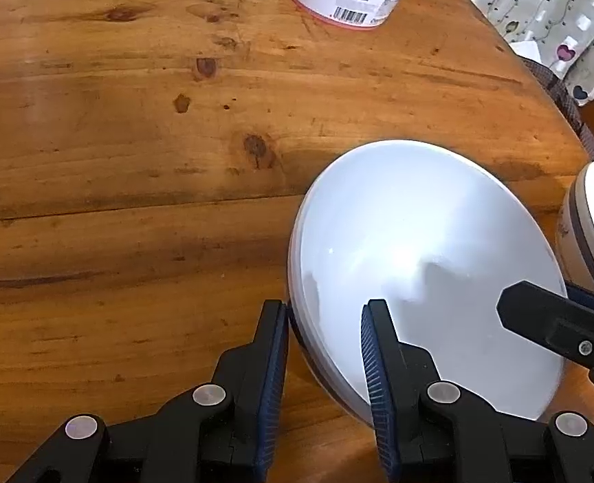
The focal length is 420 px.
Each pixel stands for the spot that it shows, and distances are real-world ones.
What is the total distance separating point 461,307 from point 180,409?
12.7 centimetres

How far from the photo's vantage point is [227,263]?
18.0 centimetres

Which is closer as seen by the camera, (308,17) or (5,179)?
(5,179)

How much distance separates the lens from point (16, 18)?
209 millimetres

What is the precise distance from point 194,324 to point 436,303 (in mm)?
99

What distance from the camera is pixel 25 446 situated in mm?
120

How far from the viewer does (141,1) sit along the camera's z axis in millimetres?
249

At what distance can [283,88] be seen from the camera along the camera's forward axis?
24.2 centimetres

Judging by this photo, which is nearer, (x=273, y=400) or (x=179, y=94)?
(x=273, y=400)

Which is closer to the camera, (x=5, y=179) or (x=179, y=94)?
(x=5, y=179)

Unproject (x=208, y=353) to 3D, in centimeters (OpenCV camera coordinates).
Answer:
(-3.5, 4.4, 16.0)

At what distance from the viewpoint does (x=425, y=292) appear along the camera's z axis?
0.17m

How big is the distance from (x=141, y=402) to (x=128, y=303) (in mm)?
40

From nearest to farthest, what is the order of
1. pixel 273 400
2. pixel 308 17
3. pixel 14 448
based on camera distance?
pixel 273 400
pixel 14 448
pixel 308 17

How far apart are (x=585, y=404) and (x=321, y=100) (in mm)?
248

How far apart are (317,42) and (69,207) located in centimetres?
20.4

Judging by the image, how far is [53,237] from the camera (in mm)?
160

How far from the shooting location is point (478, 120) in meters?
0.29

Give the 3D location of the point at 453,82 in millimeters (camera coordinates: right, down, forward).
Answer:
(126, -126, 306)

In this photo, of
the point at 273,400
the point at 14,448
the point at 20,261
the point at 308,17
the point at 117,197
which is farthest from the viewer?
the point at 308,17

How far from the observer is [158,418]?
74mm

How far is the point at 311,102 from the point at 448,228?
0.12 metres

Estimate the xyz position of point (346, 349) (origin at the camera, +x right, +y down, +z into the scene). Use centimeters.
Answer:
(1.6, 3.6, 13.8)
